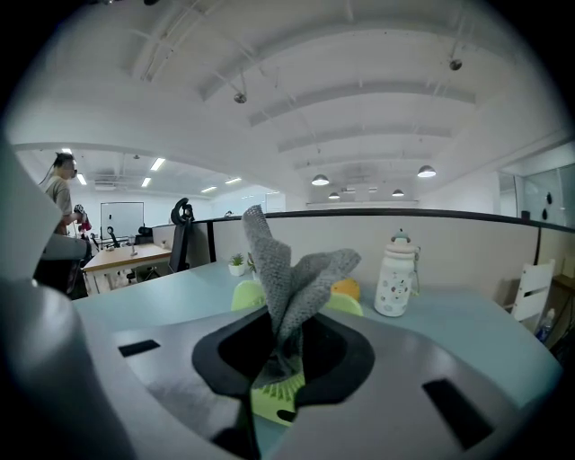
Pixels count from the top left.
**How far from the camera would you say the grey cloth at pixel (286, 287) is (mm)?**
77 mm

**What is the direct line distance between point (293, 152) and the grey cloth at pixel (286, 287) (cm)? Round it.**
498 cm

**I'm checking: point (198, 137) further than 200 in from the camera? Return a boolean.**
false

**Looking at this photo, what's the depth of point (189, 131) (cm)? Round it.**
176 cm

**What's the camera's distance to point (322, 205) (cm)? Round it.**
614 cm

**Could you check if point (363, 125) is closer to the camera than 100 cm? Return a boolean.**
false

